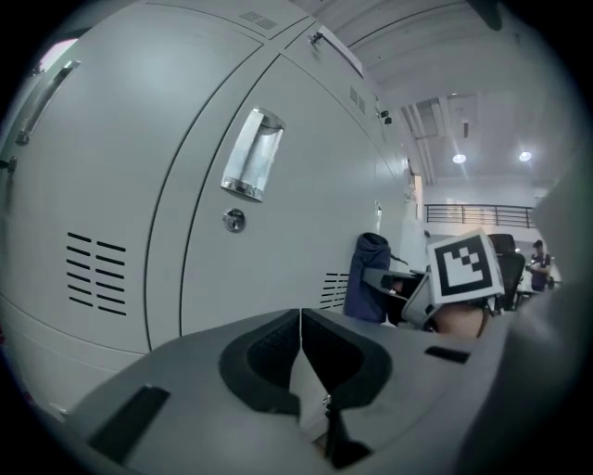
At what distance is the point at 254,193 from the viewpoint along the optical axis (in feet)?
0.421

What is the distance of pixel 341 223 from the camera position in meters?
0.214

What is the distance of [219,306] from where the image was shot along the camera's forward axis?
0.370 feet

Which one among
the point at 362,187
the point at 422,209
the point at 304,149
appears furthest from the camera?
the point at 422,209

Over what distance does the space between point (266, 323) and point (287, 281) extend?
80 millimetres

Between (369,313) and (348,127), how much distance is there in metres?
0.340

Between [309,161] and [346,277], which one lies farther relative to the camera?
[346,277]

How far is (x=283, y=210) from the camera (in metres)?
0.150

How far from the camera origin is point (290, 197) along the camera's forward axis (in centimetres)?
15.4

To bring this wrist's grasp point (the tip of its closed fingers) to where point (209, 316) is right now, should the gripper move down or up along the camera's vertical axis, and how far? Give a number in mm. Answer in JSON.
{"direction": "down", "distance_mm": 20}

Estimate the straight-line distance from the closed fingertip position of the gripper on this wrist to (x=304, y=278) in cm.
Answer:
6.5

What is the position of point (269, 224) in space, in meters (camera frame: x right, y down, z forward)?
(-0.030, -0.014, 0.140)

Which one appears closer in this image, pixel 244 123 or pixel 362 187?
pixel 244 123

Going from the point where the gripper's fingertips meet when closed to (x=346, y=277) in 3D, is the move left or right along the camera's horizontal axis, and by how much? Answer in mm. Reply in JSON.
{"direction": "right", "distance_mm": 75}

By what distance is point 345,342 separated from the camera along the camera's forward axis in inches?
2.40

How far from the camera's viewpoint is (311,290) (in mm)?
184

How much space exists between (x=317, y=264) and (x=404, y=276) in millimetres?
115

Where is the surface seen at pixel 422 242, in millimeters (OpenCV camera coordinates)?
(573, 19, 524)

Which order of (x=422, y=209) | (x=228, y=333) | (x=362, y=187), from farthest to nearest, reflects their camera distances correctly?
1. (x=422, y=209)
2. (x=362, y=187)
3. (x=228, y=333)

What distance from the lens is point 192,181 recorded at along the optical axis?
3.70 inches

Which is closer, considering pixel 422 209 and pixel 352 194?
pixel 352 194

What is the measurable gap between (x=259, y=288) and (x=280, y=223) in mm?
73

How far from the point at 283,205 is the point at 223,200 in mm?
61

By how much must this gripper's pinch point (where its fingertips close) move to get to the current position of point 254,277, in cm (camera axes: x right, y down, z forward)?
(-5.2, -1.4, 2.4)

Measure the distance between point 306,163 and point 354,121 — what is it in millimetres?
201

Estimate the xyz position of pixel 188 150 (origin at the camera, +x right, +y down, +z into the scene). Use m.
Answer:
(-0.092, -0.074, 0.088)

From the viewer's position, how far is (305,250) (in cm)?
17.2
